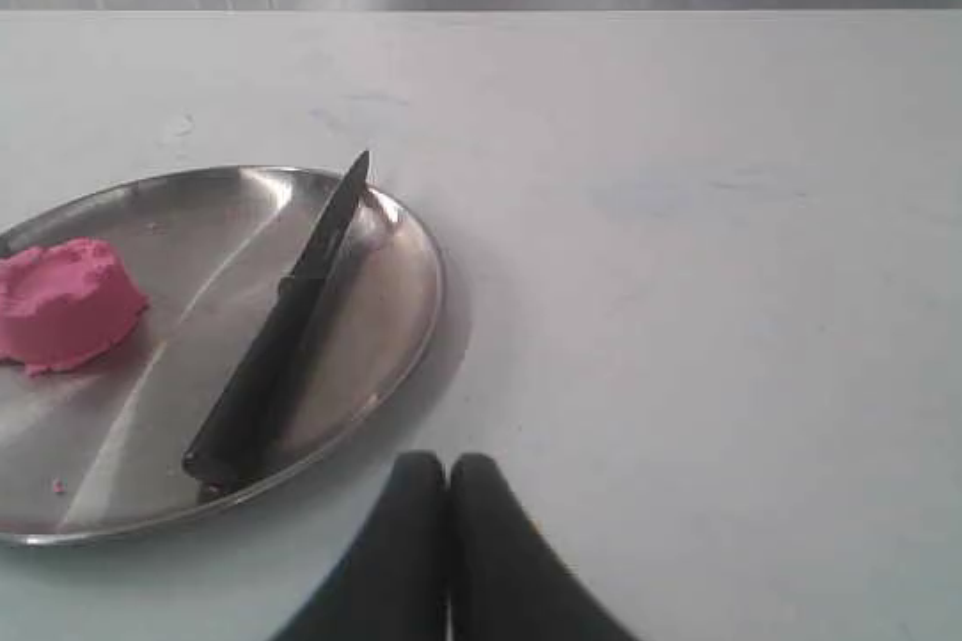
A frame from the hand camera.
Prompt: Determine how far the end effector tips are from the round steel plate at [402, 251]. Report lengths in inches. Say it as you would aloud.
Response: Fourteen inches.

Prompt: In the direction the gripper is pointing, how far off is the black knife at [279, 340]? Report lengths in inches. Say it as you would aloud.
Response: Ten inches.

Prompt: Which way should the end effector shift to line up with the black knife at [279, 340], left or right?
Response: Left.

